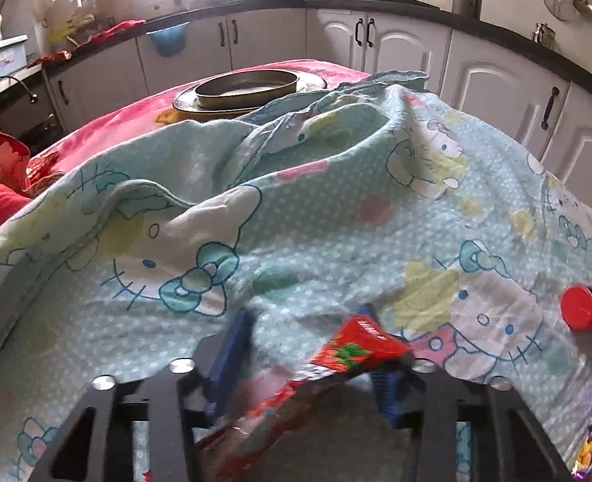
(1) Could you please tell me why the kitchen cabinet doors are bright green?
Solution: They're actually white.
(2) Which object lies further away from the lens, the surface at 505,419 or the spot at 358,345?
Solution: The spot at 358,345
(3) Distance from the surface at 421,385 to the surface at 371,328 in metres?
Solution: About 0.031 m
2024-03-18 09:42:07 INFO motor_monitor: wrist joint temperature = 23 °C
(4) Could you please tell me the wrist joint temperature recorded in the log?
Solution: The recorded wrist joint temperature is 23 °C.
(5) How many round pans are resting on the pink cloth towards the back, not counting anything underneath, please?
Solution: There is one pan.
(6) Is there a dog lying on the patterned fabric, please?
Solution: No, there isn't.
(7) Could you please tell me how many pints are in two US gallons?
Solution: There are 16 US pints in two US gallons.
